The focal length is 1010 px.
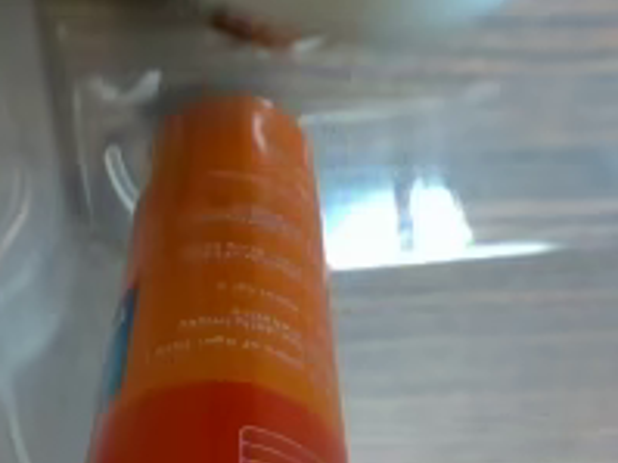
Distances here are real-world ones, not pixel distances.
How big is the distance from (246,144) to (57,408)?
0.281 ft

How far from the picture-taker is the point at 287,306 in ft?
0.355

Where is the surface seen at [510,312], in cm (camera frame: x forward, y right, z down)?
(20.3, 3.9, 1.6)

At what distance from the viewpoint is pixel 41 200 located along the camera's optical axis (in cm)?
18.1

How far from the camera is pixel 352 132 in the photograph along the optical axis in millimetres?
184

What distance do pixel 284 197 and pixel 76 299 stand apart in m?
0.073

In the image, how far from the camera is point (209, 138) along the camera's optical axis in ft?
0.461

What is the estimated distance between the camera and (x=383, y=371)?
8.08 inches

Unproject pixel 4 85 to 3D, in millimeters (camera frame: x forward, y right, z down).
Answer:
(171, -53, -25)

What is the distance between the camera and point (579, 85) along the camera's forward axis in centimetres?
18.6

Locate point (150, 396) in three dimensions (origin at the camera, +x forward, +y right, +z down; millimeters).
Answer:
(95, -15, 15)

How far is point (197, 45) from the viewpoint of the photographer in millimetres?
173

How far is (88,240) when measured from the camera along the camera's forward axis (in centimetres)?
18.5

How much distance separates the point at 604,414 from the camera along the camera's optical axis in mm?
216
